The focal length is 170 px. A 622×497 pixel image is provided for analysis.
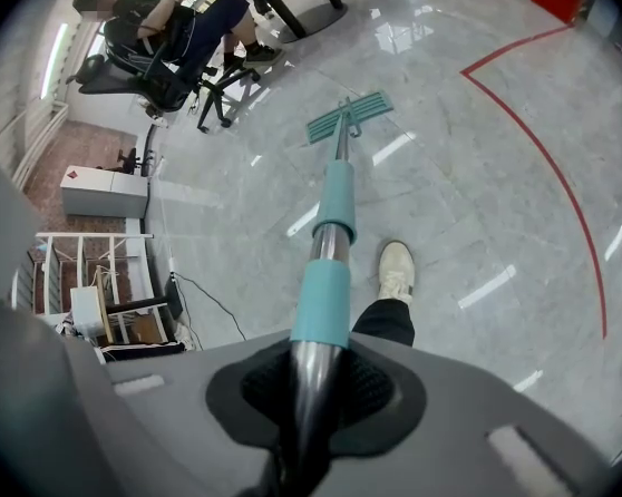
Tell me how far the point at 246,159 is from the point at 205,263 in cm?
68.3

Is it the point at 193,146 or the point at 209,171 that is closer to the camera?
the point at 209,171

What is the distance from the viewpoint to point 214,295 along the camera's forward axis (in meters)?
0.951

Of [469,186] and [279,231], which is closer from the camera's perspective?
[469,186]

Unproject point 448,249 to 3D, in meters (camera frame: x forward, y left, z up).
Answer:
(0.386, -0.384, 0.000)

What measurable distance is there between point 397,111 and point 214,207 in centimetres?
101.9

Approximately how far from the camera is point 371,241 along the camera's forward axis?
1.632 feet

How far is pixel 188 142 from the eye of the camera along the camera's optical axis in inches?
48.26

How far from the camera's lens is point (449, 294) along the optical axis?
383 mm

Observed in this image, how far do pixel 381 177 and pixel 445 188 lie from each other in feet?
0.631

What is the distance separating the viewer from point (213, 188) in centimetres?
94.1

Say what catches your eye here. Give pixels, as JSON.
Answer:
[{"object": "handle", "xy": [331, 230]}]

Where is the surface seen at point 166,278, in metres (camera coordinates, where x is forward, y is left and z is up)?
(1.477, 1.541, -0.306)

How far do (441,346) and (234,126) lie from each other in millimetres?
1442

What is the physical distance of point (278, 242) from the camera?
68.0cm

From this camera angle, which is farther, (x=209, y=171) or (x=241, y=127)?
(x=209, y=171)

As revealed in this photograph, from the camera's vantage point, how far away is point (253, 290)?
0.764m

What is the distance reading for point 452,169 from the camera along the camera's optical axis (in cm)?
36.9
